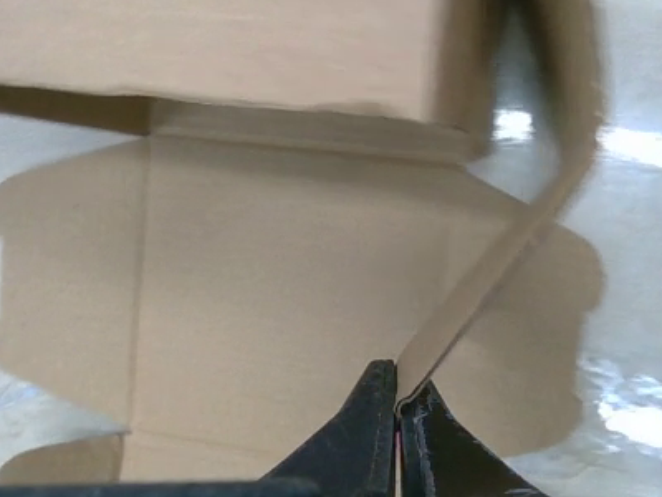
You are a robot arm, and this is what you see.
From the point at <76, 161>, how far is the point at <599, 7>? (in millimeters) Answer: 171mm
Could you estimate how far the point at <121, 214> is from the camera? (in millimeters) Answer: 224mm
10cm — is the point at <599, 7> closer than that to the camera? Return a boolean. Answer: false
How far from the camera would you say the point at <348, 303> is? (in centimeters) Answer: 20.7cm
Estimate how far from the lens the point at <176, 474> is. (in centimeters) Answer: 22.6cm
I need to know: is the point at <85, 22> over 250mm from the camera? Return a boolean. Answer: false
